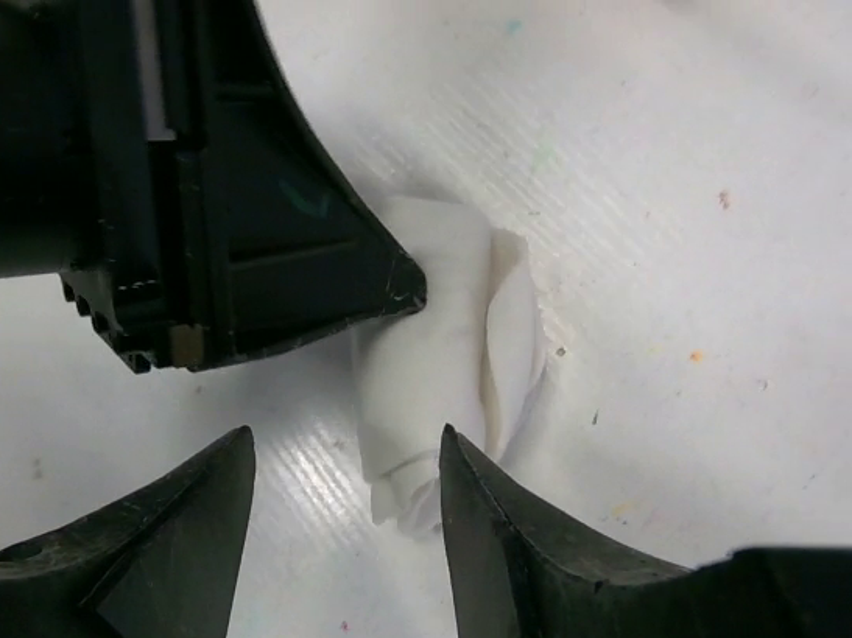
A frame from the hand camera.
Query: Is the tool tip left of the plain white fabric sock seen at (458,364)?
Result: Yes.
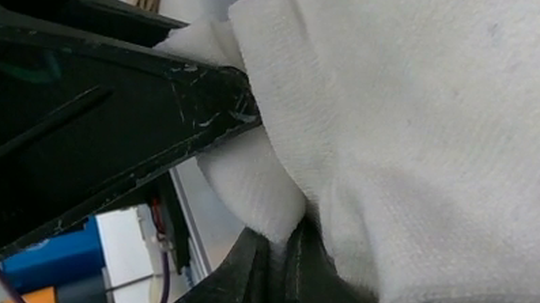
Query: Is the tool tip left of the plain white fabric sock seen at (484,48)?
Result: Yes.
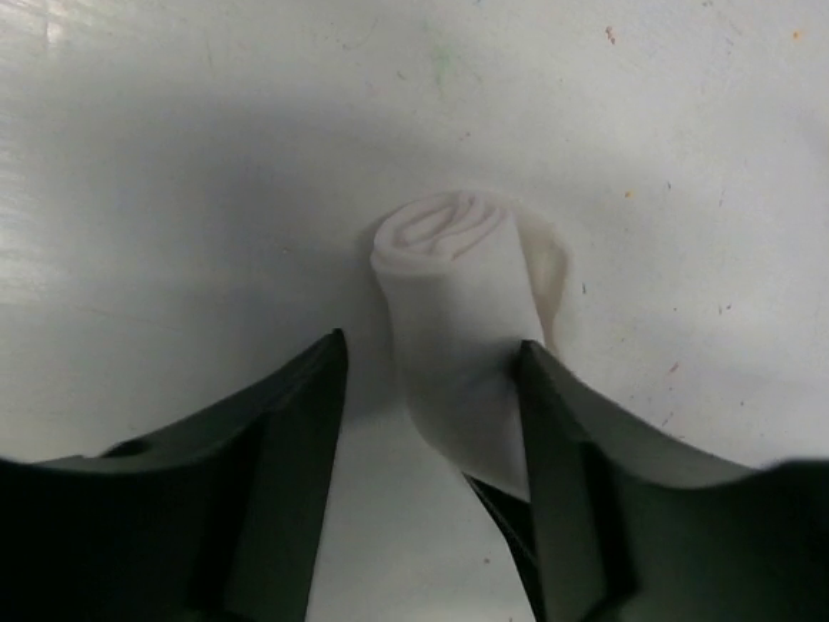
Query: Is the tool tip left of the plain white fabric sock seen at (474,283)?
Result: Yes.
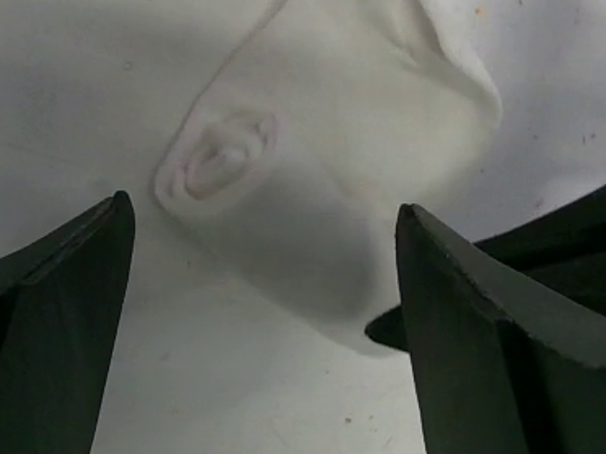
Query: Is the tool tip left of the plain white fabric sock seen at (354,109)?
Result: Yes.
